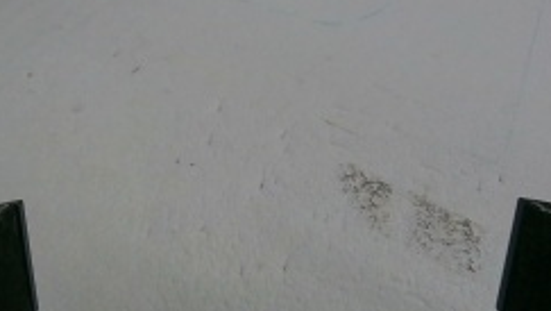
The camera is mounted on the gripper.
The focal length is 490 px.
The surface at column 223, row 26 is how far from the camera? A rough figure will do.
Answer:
Approx. 9 inches
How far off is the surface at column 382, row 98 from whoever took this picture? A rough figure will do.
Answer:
Approx. 8 inches
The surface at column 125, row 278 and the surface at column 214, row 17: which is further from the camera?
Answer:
The surface at column 214, row 17
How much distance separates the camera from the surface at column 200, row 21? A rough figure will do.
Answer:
Approx. 9 inches
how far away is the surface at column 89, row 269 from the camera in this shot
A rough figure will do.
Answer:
Approx. 6 inches
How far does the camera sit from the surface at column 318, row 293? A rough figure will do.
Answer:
Approx. 6 inches
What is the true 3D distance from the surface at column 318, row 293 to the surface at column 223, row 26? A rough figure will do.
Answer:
Approx. 6 inches
